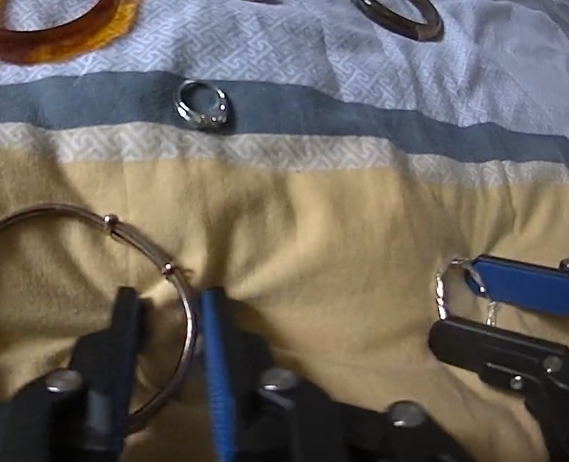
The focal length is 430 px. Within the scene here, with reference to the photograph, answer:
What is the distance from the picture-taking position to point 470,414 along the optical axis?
115mm

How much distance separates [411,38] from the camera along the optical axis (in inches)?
9.36

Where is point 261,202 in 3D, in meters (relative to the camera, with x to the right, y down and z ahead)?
(-0.007, -0.009, 0.136)

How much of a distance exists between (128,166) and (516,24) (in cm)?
38.4

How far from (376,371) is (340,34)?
0.164 meters

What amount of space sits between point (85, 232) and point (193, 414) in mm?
58

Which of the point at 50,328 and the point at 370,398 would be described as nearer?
the point at 50,328

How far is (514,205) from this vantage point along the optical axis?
0.191m

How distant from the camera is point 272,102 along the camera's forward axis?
0.159 m

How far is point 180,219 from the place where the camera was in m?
0.122

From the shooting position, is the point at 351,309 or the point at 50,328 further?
the point at 351,309

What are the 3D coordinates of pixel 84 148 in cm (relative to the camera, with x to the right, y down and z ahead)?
(-6.3, -2.6, 12.2)

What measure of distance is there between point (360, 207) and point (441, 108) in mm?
95

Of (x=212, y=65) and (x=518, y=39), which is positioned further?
(x=518, y=39)

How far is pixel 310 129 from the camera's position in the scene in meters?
0.159

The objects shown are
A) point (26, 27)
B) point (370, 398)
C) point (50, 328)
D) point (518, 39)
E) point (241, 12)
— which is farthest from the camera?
point (518, 39)

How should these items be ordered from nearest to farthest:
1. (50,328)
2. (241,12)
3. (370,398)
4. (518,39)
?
(50,328), (370,398), (241,12), (518,39)

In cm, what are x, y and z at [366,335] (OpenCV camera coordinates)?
(2.6, 3.1, 12.6)

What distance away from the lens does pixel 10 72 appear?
0.410ft

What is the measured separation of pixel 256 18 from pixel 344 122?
0.223 ft

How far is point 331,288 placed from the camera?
0.129 meters

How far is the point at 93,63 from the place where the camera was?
0.139 m

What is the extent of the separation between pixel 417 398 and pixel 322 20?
0.182 meters
